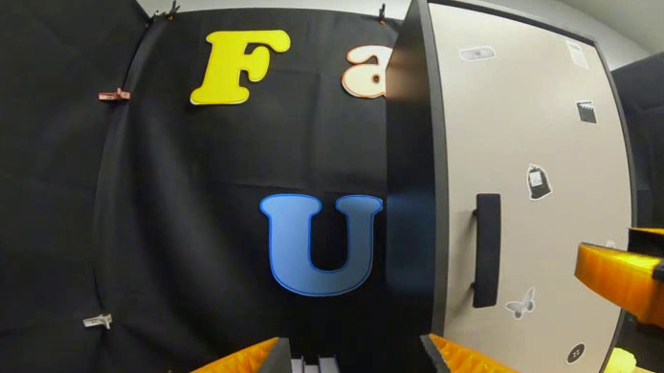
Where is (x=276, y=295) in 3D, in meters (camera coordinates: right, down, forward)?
(-0.147, 0.318, 0.741)

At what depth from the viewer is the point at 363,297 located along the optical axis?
0.767 metres

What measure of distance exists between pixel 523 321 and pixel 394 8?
1.223 m

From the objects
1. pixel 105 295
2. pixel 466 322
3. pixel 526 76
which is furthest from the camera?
pixel 105 295

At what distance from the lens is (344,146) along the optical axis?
841 mm

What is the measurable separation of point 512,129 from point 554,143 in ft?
0.245

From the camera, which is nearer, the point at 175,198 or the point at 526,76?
the point at 526,76

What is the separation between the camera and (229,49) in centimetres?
83.9

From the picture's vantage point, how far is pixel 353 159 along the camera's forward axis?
0.837 meters

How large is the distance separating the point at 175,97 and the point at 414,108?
2.298ft

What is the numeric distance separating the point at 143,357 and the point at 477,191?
1.008 meters

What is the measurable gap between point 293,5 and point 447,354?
3.921ft

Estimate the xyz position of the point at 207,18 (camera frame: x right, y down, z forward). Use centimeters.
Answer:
(-44.4, -65.9, 85.0)

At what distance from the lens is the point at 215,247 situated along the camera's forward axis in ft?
2.425

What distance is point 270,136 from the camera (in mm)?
813

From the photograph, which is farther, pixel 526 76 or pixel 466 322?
pixel 526 76

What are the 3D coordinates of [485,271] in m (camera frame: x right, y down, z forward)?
(0.169, 0.106, 0.296)

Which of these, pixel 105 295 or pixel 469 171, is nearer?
pixel 469 171

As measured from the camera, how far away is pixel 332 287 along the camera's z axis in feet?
2.489

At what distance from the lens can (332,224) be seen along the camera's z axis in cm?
79.0

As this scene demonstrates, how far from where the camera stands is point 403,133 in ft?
1.675

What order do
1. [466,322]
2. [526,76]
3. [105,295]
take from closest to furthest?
[466,322], [526,76], [105,295]

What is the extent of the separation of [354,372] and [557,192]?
75.9cm
